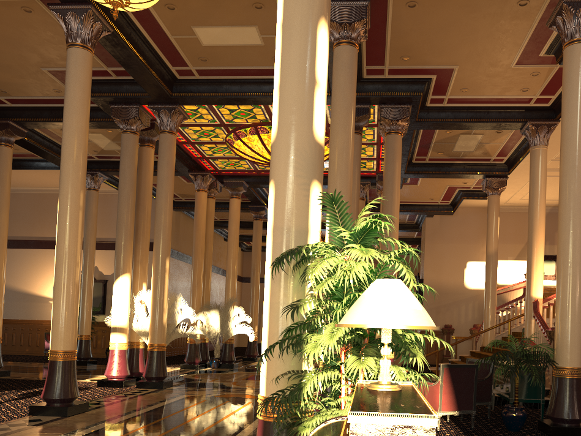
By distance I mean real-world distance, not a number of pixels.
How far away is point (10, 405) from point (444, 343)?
8029 mm

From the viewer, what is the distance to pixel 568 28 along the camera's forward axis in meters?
7.58

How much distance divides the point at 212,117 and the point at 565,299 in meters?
9.13

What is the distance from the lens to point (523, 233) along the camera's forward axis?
67.1 ft

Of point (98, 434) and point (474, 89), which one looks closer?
point (98, 434)

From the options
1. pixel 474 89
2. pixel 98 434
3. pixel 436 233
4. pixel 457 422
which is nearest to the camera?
pixel 98 434

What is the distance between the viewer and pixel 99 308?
66.1ft

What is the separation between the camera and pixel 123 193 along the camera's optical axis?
1178 centimetres

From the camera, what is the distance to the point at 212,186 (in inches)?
684

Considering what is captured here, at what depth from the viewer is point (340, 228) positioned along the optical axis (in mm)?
3019

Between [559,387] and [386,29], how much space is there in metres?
6.20

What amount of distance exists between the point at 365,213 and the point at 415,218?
817 inches

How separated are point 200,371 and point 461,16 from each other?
11.0m

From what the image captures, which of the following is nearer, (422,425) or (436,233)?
(422,425)

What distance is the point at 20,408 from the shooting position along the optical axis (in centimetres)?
813

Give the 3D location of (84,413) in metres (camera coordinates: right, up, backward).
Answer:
(-2.98, -2.85, -7.70)

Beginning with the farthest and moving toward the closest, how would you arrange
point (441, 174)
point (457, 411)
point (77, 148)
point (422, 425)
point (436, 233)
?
1. point (436, 233)
2. point (441, 174)
3. point (77, 148)
4. point (457, 411)
5. point (422, 425)

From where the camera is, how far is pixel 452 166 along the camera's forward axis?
1554 cm

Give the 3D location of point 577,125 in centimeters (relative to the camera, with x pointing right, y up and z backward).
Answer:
(387, 126, -725)

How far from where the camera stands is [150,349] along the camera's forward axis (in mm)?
11011

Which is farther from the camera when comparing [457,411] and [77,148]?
[77,148]

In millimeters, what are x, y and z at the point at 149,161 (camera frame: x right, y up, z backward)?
(-3185, 1214, -12821)

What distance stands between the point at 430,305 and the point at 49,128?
1430 centimetres
